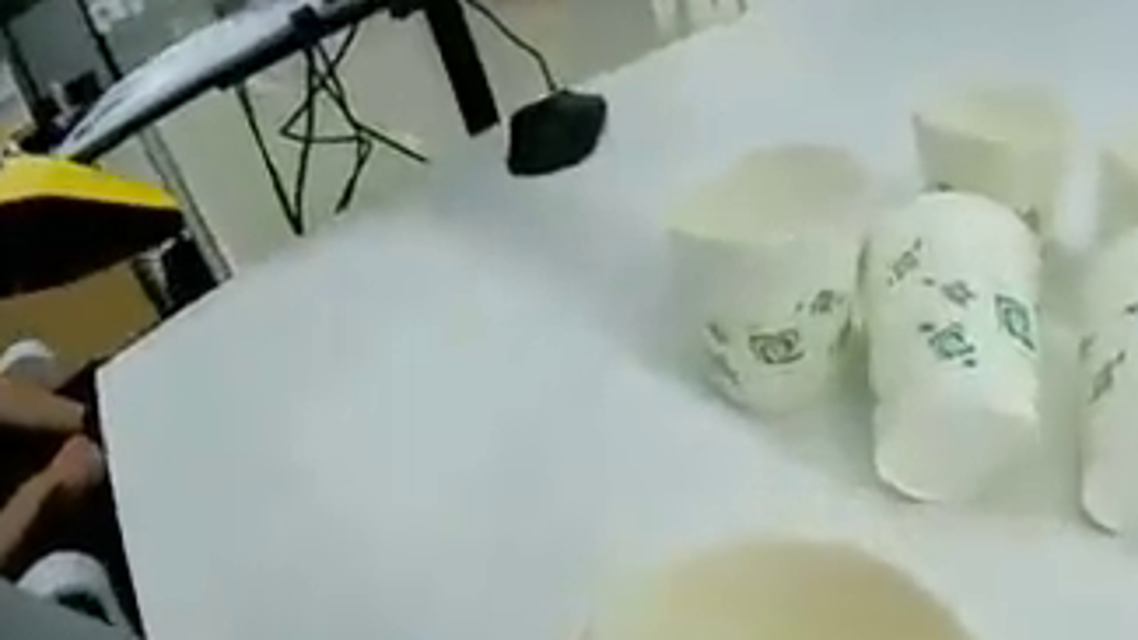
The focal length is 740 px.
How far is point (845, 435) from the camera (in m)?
0.251
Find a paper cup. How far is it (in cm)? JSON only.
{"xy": [768, 236], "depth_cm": 21.9}
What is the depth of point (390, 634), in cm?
23.4
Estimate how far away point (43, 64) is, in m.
4.771
